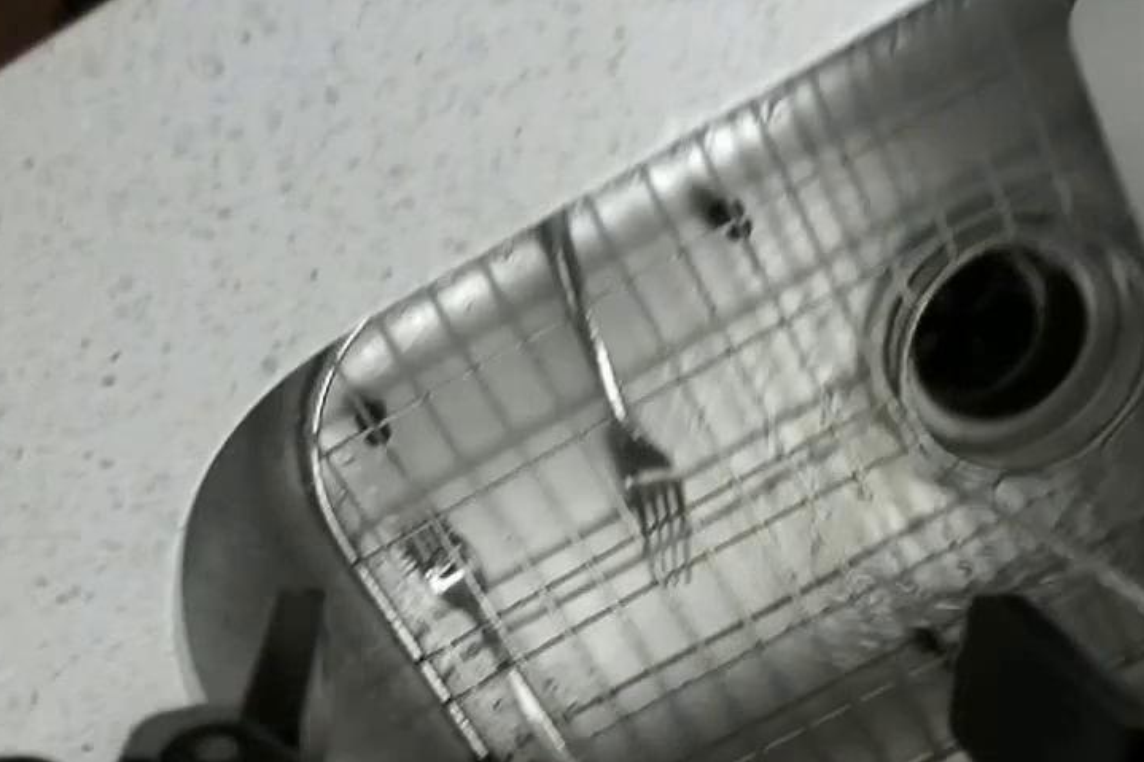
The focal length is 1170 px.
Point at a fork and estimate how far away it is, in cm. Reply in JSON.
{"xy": [436, 552], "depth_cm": 57.9}
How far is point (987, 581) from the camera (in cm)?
61.0
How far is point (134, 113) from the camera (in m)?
0.293
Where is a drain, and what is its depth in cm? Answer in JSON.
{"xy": [1023, 306], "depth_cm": 58.1}
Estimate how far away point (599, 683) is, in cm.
61.4
